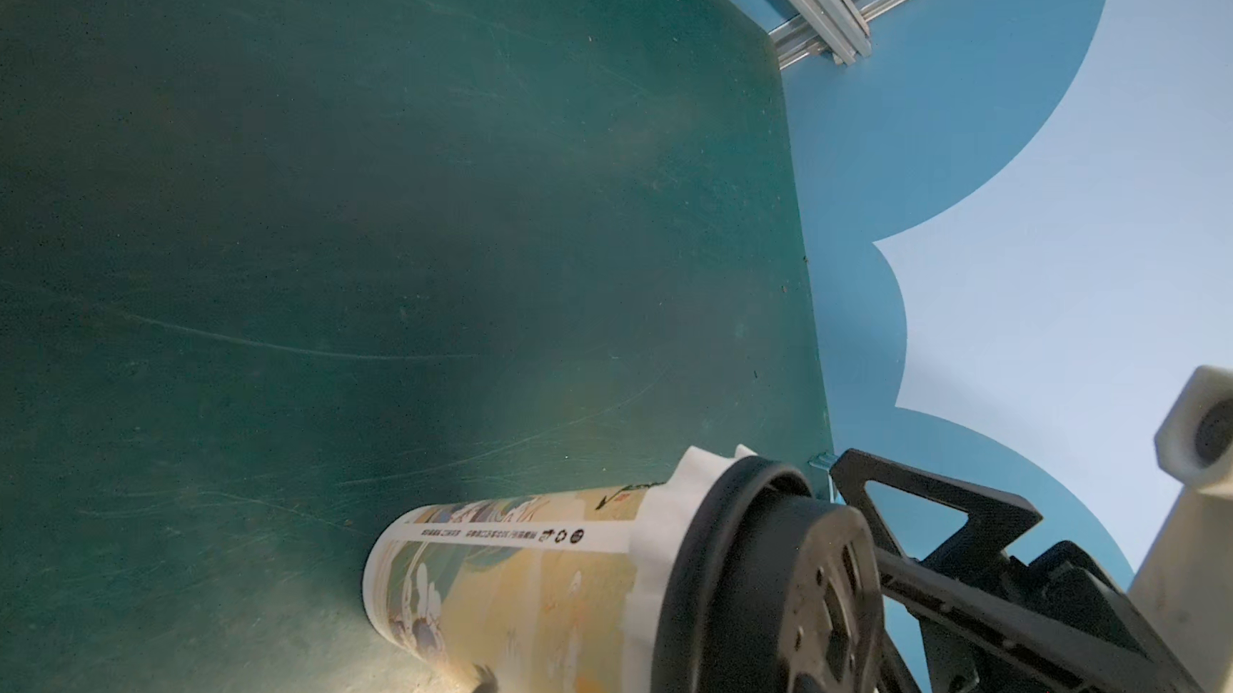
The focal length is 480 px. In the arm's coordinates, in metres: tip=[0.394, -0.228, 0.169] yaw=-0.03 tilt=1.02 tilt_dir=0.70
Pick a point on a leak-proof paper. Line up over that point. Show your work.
Leak-proof paper: pixel (662, 543)
Spot straight below the gripper: (648, 672)
Offset right in the image ≈ 0.004 m
Offset up in the image ≈ 0.023 m
Image right, in the arm's axes = (cos(yaw), sin(yaw)) = (cos(-0.03), sin(-0.03)) = (1.000, -0.030)
Image up, in the arm's axes = (-sin(yaw), cos(yaw)) = (0.030, 1.000)
Move = offset right · image right + offset up · image up = 0.004 · (1.000, -0.030) + 0.023 · (0.030, 1.000) = (0.005, 0.023) m
New position = tip + move = (0.394, -0.228) + (0.005, 0.023) = (0.399, -0.205) m
Distance to move = √(0.005² + 0.023²) = 0.024 m
Lined up before the move (within 0.02 m)? 0.024 ≥ 0.02, so no
